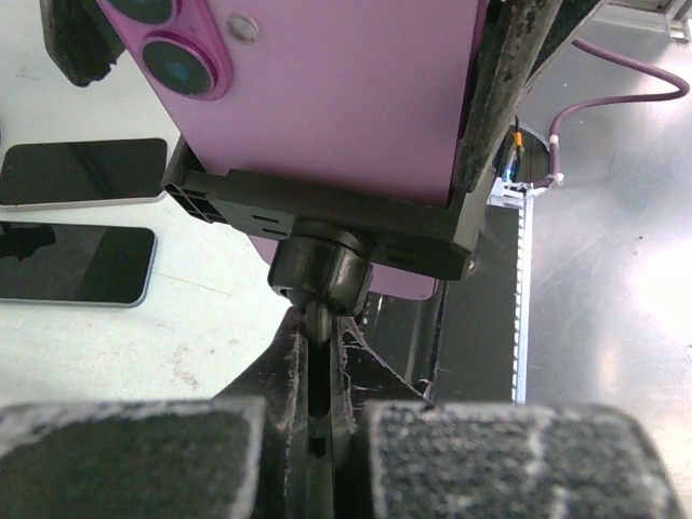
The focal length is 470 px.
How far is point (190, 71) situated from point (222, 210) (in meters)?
0.04

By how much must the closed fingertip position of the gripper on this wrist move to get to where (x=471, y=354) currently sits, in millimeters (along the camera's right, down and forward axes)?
(103, 54, 210)

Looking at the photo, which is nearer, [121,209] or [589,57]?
[121,209]

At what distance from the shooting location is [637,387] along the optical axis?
356mm

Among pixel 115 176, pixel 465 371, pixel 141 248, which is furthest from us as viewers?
pixel 115 176

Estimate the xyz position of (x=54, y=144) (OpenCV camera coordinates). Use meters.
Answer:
(-0.274, -0.108, 0.424)

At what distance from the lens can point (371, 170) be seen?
11.0 centimetres

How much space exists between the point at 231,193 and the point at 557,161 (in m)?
0.41

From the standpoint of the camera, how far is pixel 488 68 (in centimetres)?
7.8

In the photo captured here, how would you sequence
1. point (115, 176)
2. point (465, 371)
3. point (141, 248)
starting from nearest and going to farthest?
point (465, 371), point (141, 248), point (115, 176)

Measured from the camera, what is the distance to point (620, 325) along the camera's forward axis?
380 millimetres

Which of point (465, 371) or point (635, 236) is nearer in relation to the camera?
point (465, 371)

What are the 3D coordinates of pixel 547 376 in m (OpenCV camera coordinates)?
(0.152, 0.089, 0.355)

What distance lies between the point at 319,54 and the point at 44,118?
47.9 centimetres

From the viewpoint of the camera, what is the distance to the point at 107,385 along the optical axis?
33.2 centimetres

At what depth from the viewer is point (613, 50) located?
21.51 inches

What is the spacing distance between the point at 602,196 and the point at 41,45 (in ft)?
1.99

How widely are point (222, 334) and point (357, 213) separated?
10.67 inches

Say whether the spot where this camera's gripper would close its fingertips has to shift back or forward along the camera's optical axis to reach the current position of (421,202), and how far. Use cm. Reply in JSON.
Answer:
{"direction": "back", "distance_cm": 3.3}

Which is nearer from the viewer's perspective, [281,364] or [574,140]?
[281,364]

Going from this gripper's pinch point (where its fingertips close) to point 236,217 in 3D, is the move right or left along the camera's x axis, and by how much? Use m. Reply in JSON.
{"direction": "left", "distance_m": 0.024}

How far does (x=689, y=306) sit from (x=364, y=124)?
0.41 meters

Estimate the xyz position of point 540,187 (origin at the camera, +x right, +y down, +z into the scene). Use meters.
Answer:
(0.181, -0.067, 0.440)

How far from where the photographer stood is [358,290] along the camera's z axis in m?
0.12

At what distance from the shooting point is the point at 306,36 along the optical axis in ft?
0.27

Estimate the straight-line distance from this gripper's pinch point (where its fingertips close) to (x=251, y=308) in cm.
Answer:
23.1

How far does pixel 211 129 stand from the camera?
0.11m
